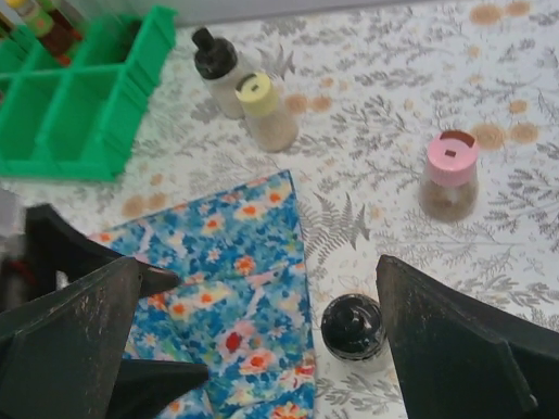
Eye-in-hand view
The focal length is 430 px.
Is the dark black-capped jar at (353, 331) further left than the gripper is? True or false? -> false
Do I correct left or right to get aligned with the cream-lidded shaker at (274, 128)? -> right
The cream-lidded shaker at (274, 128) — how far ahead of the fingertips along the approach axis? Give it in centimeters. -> 36.8
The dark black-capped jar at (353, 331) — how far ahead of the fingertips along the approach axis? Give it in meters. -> 0.072
